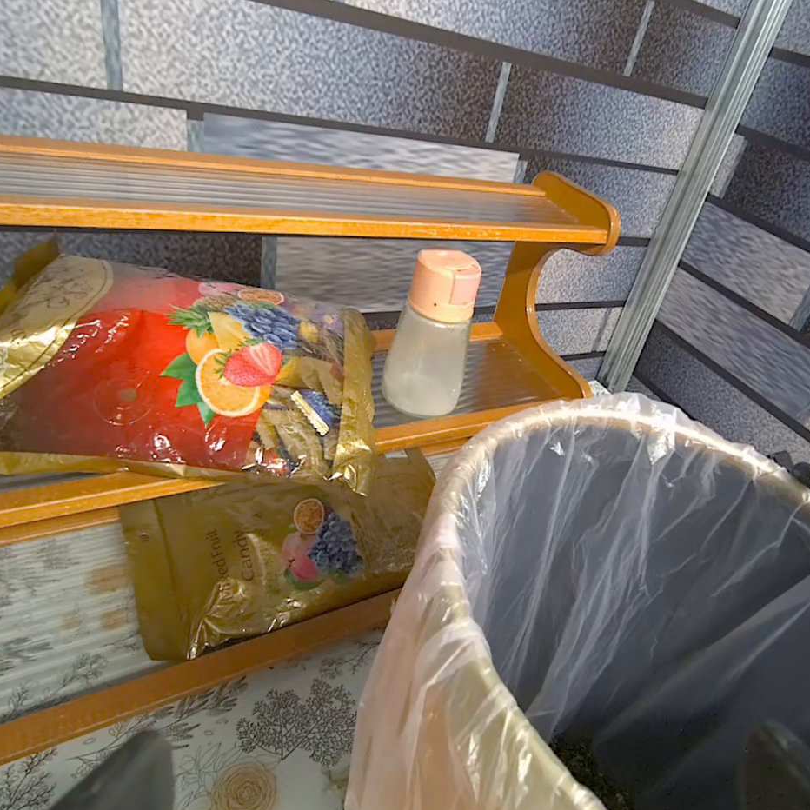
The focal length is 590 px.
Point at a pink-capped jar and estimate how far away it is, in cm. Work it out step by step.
Location: (432, 338)
Edge pixels: (416, 416), (445, 249)
Apparent size = sqrt((445 - 416)**2 + (416 - 249)**2) = 169 px
True size ~ 12.1 cm
Depth = focal length * true size / apparent size = 590 * 12.1 / 169 = 42.2 cm
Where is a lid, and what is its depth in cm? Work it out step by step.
Location: (449, 273)
Edge pixels: (413, 278), (477, 293)
Apparent size = sqrt((477 - 413)**2 + (293 - 278)**2) = 66 px
True size ~ 4.7 cm
Depth = focal length * true size / apparent size = 590 * 4.7 / 66 = 42.0 cm
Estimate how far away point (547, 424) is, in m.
0.292
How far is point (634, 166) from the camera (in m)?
0.770
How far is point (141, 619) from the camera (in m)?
0.420
